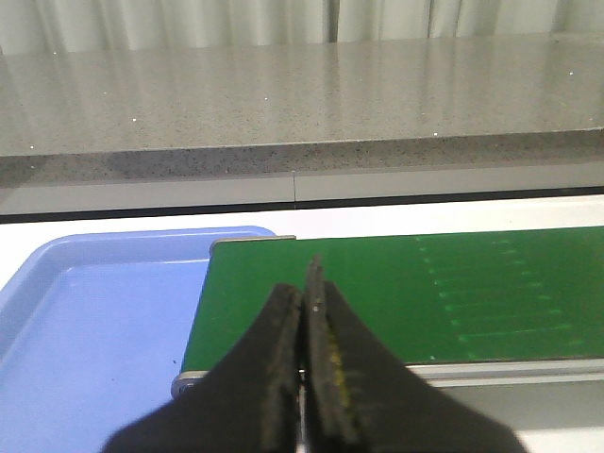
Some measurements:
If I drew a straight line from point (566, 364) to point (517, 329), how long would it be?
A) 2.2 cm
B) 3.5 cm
B
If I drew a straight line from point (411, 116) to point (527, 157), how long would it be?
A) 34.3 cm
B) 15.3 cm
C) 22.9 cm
B
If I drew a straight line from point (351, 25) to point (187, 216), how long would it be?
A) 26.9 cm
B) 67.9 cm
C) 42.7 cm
B
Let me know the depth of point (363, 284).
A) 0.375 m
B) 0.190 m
A
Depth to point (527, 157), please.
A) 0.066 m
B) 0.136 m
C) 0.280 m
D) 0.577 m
D
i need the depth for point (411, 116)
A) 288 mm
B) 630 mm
B
